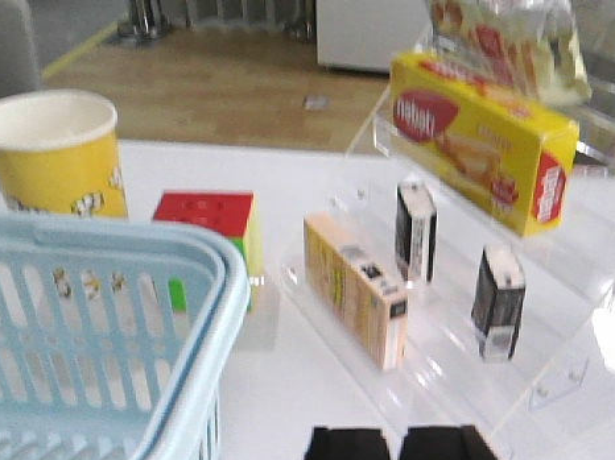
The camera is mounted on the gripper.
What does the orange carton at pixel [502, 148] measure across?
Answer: Around 8.8 cm across.
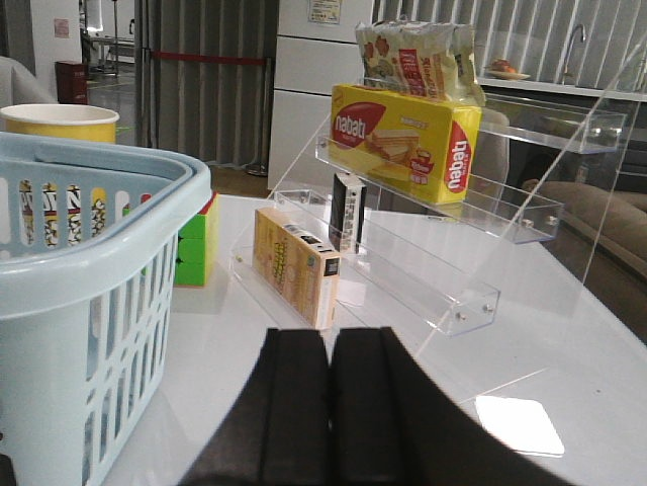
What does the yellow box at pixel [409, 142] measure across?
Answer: Around 9.2 cm across.
